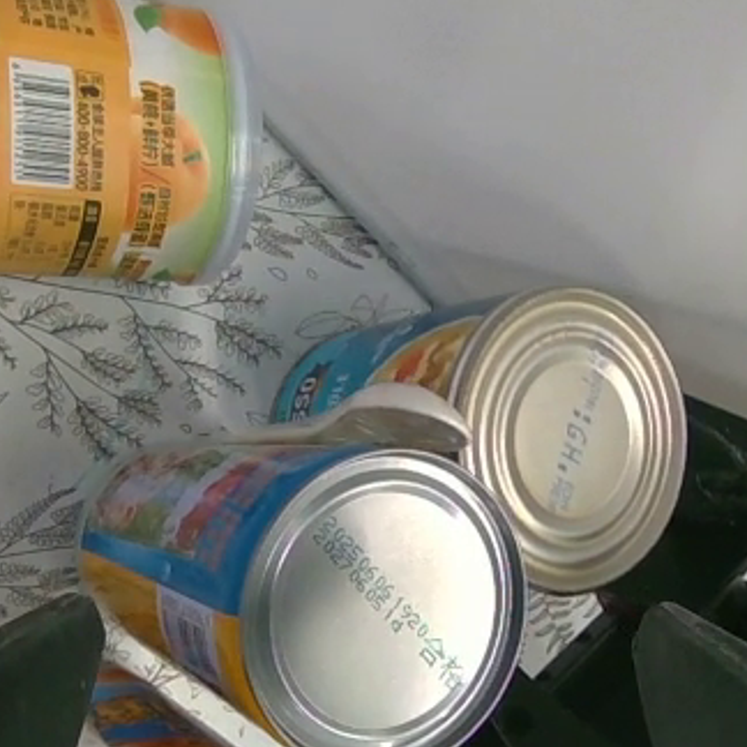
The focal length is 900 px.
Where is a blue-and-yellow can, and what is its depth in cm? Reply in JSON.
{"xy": [330, 605], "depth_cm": 17.0}
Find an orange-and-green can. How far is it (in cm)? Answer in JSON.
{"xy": [63, 144], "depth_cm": 20.7}
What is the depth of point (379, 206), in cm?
30.7
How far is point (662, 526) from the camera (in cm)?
25.7
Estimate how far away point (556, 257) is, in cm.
27.5
